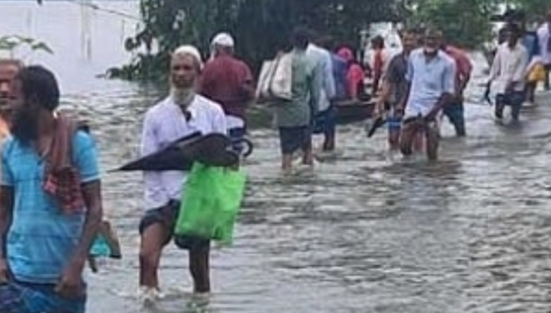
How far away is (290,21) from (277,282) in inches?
944

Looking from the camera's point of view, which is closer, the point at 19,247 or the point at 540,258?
the point at 19,247

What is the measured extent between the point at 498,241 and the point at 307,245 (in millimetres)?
1499

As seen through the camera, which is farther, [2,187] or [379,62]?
[379,62]

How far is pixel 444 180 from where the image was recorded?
18387 millimetres

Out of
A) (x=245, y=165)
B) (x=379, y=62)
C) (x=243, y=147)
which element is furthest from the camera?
(x=379, y=62)

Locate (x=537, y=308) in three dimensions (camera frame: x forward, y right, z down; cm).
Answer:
(1102, 162, 94)

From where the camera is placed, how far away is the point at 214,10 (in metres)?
34.8

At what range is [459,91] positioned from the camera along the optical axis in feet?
67.6

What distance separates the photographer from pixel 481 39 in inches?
1839

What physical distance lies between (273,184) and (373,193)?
1477 millimetres

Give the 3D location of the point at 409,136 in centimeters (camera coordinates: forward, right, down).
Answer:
(2009, 151, -23)

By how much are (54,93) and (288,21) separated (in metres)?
28.3

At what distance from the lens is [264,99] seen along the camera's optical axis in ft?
60.6

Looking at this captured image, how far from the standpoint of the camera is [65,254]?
7.98 meters

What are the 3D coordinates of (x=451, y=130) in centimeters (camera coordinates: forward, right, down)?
(2461, 244, -36)

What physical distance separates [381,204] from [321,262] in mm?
3431

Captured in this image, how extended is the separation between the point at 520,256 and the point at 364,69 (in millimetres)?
16887

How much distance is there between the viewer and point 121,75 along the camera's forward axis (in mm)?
42404

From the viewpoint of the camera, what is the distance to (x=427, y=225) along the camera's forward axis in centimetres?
1501

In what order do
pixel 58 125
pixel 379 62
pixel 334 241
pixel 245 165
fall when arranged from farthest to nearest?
pixel 379 62 → pixel 245 165 → pixel 334 241 → pixel 58 125

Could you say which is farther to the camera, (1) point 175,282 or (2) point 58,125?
(1) point 175,282

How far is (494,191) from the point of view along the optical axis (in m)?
17.4
